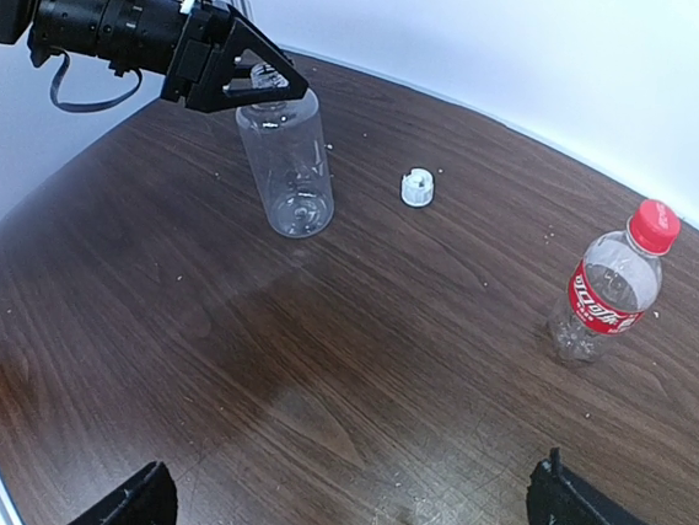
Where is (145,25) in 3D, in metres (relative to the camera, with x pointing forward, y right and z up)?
(0.220, -0.133, 0.156)

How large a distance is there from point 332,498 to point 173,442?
13.7 centimetres

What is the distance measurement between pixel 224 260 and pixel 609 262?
34.1cm

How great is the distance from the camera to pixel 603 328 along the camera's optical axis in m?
0.253

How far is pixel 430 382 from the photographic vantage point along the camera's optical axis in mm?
316

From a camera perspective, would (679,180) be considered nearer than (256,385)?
No

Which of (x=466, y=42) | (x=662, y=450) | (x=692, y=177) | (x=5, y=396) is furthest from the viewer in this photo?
(x=466, y=42)

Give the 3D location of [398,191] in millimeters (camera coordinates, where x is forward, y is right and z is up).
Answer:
(444, 53, 77)

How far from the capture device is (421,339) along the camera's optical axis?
340 millimetres

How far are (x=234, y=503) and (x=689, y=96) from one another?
588mm

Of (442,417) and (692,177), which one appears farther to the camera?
(692,177)

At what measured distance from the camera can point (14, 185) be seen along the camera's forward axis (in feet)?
1.688

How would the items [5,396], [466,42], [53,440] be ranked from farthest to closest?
[466,42] > [5,396] > [53,440]

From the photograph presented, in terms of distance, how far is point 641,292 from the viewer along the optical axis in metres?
0.223

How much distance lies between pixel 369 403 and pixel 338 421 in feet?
0.090

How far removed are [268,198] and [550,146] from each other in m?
0.362

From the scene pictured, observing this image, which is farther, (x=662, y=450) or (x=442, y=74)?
(x=442, y=74)

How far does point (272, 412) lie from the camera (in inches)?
12.24

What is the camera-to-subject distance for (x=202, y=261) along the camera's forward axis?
0.406 m

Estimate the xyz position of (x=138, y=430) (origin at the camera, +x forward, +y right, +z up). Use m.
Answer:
(0.303, -0.179, -0.142)

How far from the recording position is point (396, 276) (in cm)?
37.9

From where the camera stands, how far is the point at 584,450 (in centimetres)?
26.8

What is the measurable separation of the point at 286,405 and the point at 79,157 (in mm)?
530
